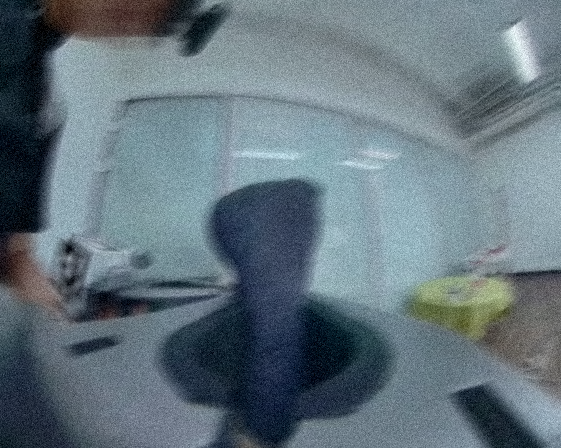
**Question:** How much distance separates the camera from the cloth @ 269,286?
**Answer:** 82 millimeters

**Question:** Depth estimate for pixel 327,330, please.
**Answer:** 72 millimeters

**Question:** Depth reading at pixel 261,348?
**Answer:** 79 millimeters

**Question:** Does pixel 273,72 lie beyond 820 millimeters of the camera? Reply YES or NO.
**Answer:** YES

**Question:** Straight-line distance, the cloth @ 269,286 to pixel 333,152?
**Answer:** 1376 millimeters

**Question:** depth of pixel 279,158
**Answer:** 1133 millimeters

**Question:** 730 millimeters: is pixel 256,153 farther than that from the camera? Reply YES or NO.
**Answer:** YES

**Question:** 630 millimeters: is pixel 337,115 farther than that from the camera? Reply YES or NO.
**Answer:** YES

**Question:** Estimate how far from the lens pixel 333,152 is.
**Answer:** 1245 millimeters

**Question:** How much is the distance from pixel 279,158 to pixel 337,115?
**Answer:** 764 millimeters

